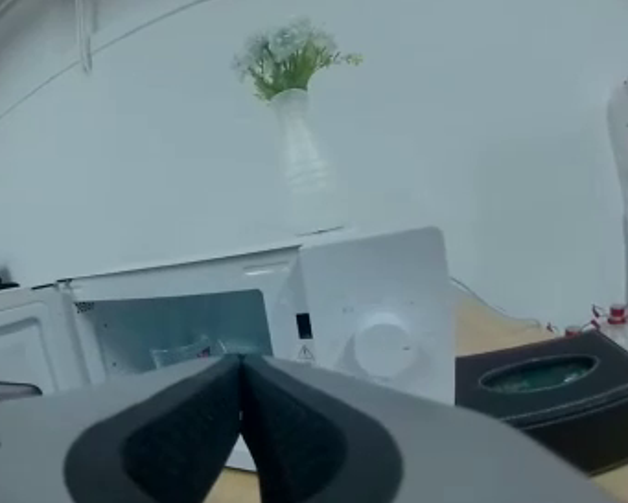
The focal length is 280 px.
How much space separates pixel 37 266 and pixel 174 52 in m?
1.322

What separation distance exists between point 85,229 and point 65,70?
97.7cm

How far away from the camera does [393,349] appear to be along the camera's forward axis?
0.178 m

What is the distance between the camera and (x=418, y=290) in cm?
18.5

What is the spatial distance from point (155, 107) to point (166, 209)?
46.2 cm

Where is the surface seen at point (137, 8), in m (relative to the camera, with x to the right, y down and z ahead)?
(-0.849, -1.275, 0.922)

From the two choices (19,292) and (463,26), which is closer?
(19,292)

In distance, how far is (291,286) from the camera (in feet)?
0.765

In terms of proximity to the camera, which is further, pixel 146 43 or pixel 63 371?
pixel 146 43

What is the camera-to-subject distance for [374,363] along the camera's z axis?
18.1 centimetres

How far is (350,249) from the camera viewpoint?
189mm

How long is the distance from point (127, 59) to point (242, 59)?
3.719 ft

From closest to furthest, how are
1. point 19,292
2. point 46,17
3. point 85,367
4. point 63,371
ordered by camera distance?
point 19,292 < point 63,371 < point 85,367 < point 46,17

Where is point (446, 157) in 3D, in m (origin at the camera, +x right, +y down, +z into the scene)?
(0.478, -0.317, 0.945)

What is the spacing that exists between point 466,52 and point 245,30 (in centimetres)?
90.5

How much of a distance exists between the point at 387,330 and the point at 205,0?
1507 mm

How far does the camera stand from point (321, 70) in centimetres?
37.3

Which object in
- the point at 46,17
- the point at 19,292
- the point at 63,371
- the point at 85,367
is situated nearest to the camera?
the point at 19,292

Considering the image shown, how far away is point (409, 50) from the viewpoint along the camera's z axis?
923mm

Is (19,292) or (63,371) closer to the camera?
(19,292)

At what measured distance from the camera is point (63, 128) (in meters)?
0.965

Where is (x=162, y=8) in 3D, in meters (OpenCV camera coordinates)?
(-0.678, -1.205, 0.922)

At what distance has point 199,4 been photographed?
921 mm
